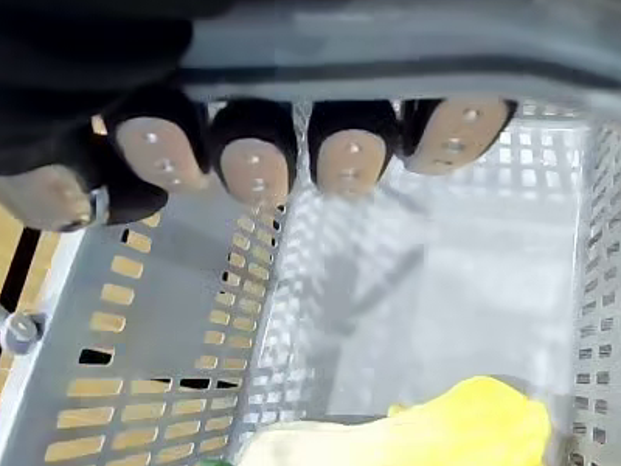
Seen from the camera, which is farther off, the spot at (92, 309) or the spot at (612, 201)? Tell me briefly.
Answer: The spot at (612, 201) is further.
For the log: distance between the spot at (612, 201) and the grey slatted plastic basket at (121, 351) (m)? Tell me briefly.
Answer: Estimated: 0.260 m.
Need the camera-distance difference: the grey slatted plastic basket at (121, 351) minus the spot at (354, 22). Measure in m. Tell me briefly.
Answer: Something like 0.162 m.
For the spot at (587, 174) and the spot at (609, 395), whose distance to the camera is larger? Tell me briefly.
Answer: The spot at (587, 174) sits farther back.
